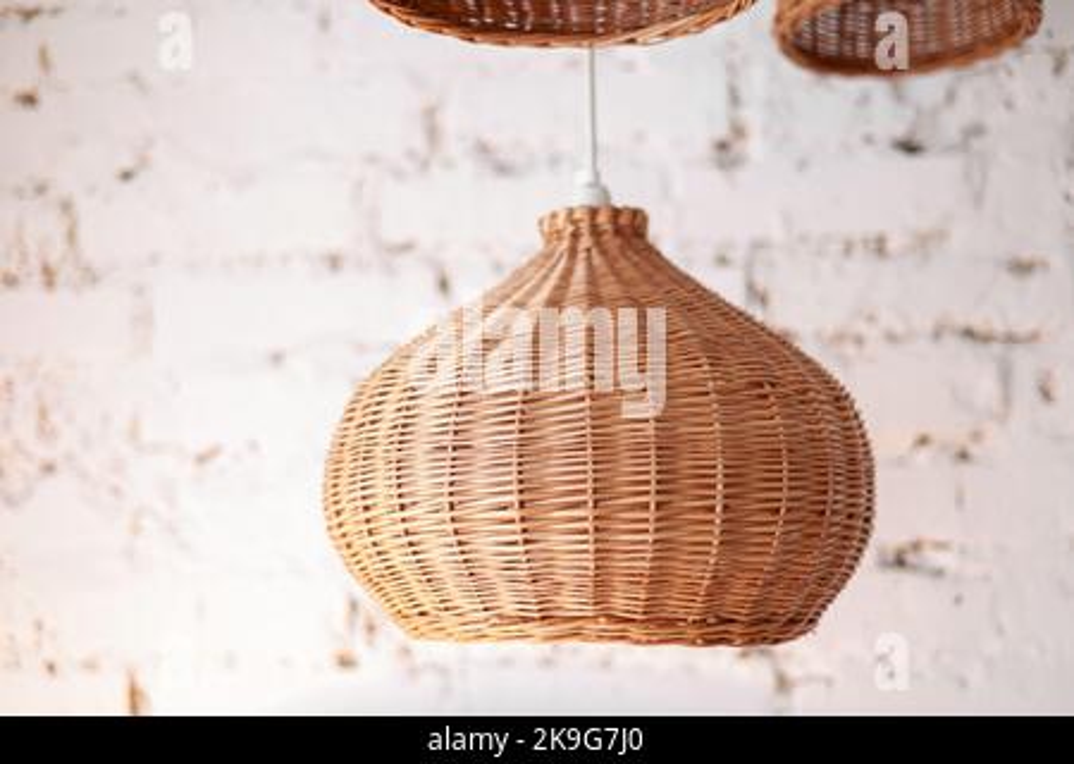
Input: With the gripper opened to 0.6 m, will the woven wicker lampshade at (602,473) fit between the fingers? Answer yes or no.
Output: Yes.
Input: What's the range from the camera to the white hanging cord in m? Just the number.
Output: 2.00
